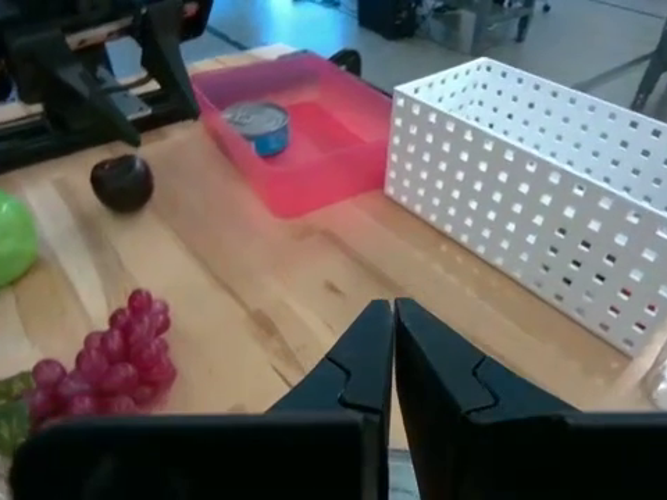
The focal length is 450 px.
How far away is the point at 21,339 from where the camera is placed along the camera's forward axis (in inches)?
14.04

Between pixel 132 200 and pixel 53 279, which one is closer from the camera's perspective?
pixel 53 279

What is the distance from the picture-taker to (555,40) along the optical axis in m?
3.40

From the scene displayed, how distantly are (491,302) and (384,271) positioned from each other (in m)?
0.10

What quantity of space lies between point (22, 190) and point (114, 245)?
15.3 centimetres

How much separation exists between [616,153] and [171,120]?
529mm

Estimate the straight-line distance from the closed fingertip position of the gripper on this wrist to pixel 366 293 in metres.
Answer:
0.28

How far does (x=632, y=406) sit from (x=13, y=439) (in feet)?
1.30

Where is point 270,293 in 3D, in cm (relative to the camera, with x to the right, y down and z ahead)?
(-5.3, 3.7, 39.2)

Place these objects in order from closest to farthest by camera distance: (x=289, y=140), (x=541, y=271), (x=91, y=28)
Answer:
(x=91, y=28) → (x=541, y=271) → (x=289, y=140)

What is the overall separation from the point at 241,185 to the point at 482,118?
0.937ft

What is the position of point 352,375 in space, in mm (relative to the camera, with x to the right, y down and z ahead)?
(3, 19, 68)

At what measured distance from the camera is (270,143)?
21.38 inches

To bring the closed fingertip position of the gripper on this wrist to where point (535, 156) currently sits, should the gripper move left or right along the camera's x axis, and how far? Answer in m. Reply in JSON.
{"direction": "right", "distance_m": 0.135}

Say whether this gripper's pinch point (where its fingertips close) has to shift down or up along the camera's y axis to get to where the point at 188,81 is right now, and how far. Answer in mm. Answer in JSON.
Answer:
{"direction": "up", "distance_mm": 136}

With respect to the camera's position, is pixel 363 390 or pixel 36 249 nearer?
pixel 363 390

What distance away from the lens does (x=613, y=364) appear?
1.103 ft

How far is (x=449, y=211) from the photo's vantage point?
428 millimetres

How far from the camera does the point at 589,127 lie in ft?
1.38

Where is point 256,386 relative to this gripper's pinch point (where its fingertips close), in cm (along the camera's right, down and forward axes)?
(-7.1, 8.0, 21.8)

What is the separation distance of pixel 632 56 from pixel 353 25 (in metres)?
2.12

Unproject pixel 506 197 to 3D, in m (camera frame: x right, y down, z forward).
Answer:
(0.143, -0.043, 0.368)

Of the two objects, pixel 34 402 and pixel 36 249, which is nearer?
pixel 34 402

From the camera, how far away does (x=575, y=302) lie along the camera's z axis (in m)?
0.36

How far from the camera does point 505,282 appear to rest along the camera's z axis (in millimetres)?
401

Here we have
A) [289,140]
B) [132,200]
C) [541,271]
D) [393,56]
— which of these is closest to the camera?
[541,271]

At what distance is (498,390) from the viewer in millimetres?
63
